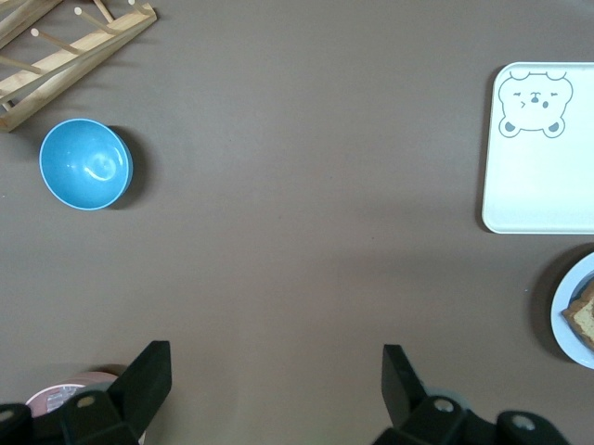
depth to the spot at (x=77, y=346) (cm) ... 63.2
closest between the spot at (x=48, y=417) and the spot at (x=370, y=157) ... spot at (x=48, y=417)
the spot at (x=190, y=41) camera depth (cm) ... 55.1
the spot at (x=439, y=125) camera depth (cm) ... 57.0
the spot at (x=77, y=346) → the spot at (x=228, y=384) length (cm) ... 27.6
